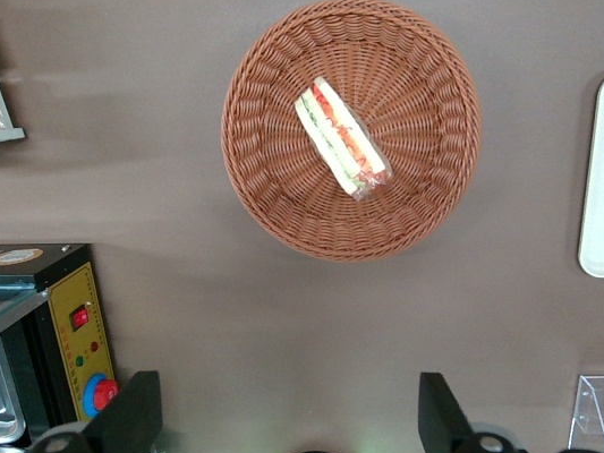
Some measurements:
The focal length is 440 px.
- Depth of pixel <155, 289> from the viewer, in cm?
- 64.1 cm
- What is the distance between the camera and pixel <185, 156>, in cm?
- 58.0 cm
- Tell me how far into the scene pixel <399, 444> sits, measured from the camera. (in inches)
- 26.7 in
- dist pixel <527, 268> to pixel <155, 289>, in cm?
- 52.0 cm
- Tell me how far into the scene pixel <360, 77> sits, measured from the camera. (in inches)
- 20.4 in
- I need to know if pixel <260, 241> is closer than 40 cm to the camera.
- nope
